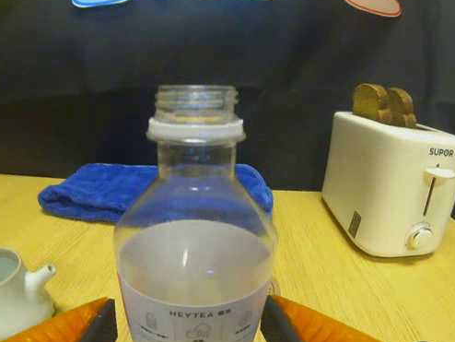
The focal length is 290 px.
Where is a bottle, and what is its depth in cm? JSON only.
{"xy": [194, 231], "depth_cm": 8.7}
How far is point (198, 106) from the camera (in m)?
0.088
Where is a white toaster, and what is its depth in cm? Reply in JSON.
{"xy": [394, 164], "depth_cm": 23.9}
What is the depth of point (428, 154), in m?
0.216
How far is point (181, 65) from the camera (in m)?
0.463
